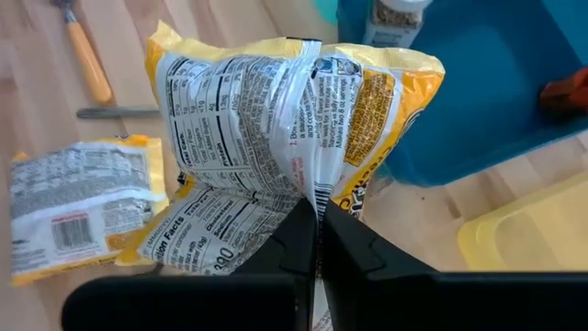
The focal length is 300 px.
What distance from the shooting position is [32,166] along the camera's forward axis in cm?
25.2

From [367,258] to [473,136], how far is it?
0.287m

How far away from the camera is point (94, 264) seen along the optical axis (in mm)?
251

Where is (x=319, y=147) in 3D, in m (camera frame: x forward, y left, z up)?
(0.088, -0.008, 0.005)

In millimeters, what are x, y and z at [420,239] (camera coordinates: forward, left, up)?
(276, -118, -70)

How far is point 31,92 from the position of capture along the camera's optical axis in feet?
1.019

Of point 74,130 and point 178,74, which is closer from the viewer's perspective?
point 178,74

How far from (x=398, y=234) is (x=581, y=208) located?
176mm

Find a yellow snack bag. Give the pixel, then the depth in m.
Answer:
(294, 148), 0.088 m

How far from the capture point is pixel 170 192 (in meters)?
0.287

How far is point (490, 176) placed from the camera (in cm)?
28.8

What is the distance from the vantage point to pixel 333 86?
0.091 metres

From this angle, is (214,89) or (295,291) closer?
(295,291)

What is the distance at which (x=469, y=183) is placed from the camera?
0.287 m

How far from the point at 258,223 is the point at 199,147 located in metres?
0.033

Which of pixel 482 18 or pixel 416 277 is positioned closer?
pixel 416 277

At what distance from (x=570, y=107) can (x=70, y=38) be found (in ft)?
1.663

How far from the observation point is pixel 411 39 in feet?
0.811
